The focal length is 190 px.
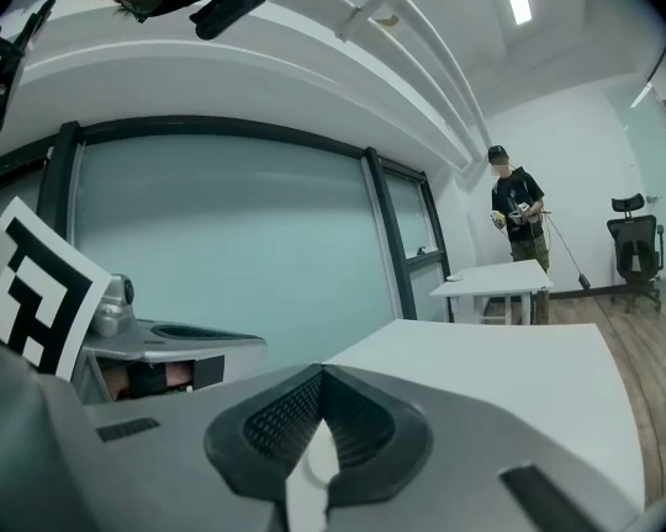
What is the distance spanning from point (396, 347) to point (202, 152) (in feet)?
3.381

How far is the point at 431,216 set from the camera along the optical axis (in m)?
1.804

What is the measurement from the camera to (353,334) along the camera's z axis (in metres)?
1.017

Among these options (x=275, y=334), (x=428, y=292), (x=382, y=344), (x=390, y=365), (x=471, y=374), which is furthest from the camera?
(x=428, y=292)

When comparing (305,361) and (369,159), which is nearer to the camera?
(305,361)

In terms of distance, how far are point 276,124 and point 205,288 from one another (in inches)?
33.51

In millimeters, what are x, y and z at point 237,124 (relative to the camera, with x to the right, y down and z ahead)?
(-422, -651, 683)

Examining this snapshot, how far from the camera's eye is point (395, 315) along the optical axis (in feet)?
4.165

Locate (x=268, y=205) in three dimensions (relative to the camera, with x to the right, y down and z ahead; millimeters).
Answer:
(-290, -279, 801)

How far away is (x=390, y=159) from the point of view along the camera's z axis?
4.691 feet

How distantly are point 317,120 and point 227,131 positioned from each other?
453mm

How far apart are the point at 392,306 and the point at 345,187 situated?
0.846m

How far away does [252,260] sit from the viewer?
0.729 metres

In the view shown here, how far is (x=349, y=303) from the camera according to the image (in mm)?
1025

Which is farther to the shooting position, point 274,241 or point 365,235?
point 365,235

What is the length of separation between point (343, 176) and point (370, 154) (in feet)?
0.967

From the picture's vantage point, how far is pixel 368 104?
856 mm

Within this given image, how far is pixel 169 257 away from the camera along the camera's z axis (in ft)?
1.747

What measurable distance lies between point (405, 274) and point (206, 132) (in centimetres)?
135.4

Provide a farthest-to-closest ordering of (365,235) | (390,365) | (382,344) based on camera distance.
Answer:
(365,235) > (382,344) > (390,365)

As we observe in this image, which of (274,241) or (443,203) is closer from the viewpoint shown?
(274,241)

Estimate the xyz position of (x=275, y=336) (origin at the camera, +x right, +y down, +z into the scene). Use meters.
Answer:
(-0.243, 0.303, 0.746)

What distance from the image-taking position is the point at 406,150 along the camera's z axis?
52.05 inches
